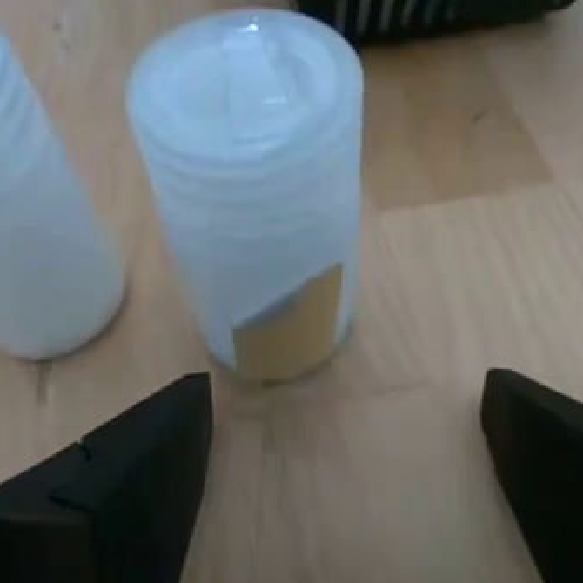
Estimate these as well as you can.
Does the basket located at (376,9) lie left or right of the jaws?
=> The answer is right.
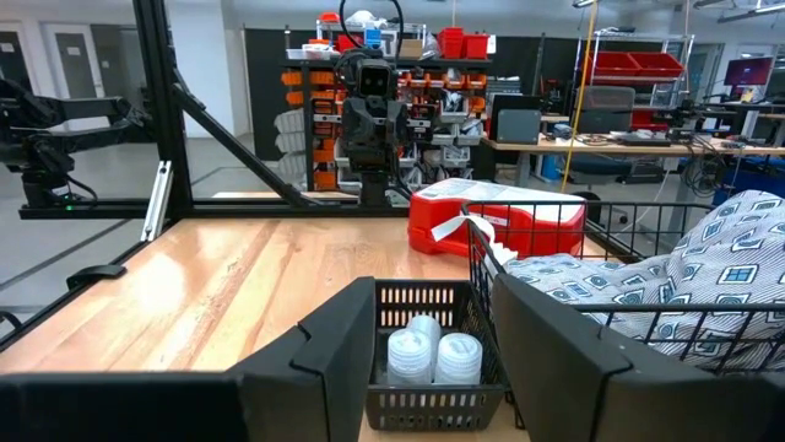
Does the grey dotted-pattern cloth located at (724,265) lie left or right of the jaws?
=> The answer is right.
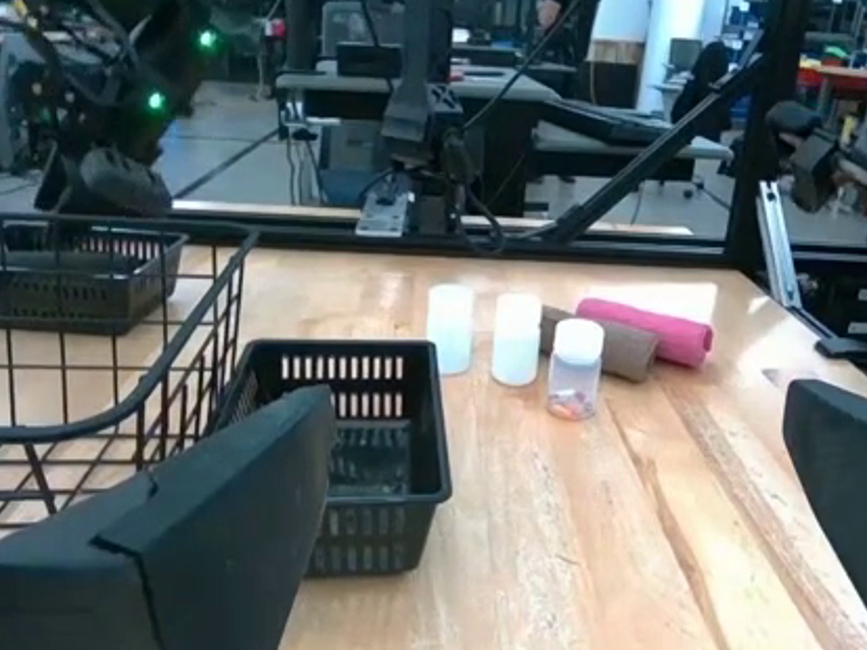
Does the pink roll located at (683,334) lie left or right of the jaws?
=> The answer is right.
